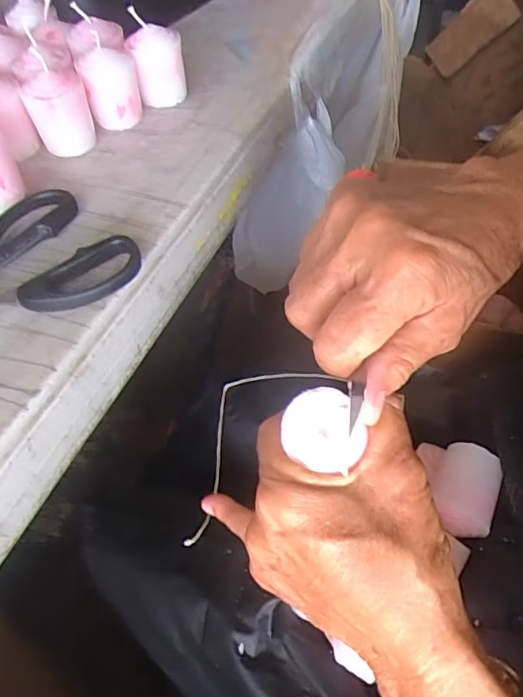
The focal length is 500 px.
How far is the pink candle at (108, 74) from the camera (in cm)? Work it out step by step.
Opposite edges: (91, 29), (129, 129)
True size ≈ 7.3 cm
Size in the image = sqrt((129 - 91)^2 + (129 - 29)^2) = 107 px
Distance from the camera = focal length * true size / size in the image = 500 * 7.3 / 107 = 34.1 cm
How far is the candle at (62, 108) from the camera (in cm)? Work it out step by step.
Opposite edges: (29, 46), (83, 154)
True size ≈ 7.8 cm
Size in the image = sqrt((83 - 29)^2 + (154 - 46)^2) = 121 px
Distance from the camera = focal length * true size / size in the image = 500 * 7.8 / 121 = 32.2 cm
